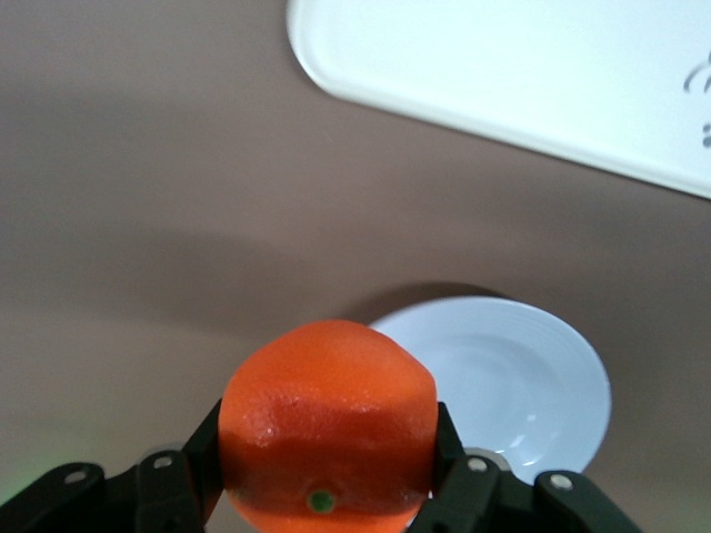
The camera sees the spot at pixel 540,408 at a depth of 13.3 in.
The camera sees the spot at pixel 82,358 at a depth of 12.8 in.
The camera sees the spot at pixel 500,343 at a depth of 12.3 in.
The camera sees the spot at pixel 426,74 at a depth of 9.8 in.
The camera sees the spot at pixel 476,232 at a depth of 11.4 in.
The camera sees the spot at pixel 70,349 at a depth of 12.7 in.
